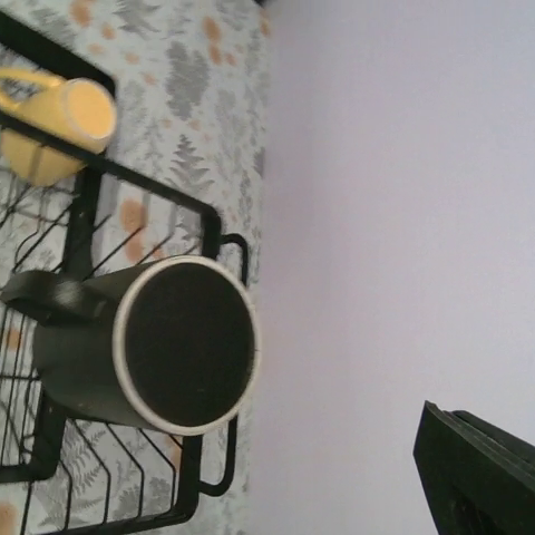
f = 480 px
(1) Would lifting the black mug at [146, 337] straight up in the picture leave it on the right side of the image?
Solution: No.
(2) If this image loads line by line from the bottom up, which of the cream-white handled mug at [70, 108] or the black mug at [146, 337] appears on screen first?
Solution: The black mug.
